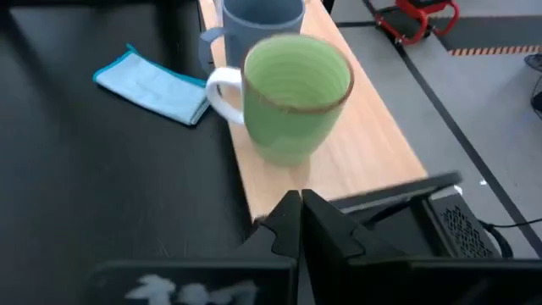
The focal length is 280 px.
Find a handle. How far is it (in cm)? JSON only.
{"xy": [213, 33], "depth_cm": 26.5}
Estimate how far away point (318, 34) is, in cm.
41.1
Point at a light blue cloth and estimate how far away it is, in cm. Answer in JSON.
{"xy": [168, 92], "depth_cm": 49.6}
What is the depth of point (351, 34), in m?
2.03
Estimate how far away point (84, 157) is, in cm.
42.8
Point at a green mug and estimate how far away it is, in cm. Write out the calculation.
Pixel: (292, 80)
Edges: (246, 128), (329, 45)
Size in the image = sqrt((329 - 246)**2 + (128 - 45)**2) = 117 px
Physical size ~ 9.9 cm
Distance = focal length * physical size / size in the image = 280 * 9.9 / 117 = 23.7 cm
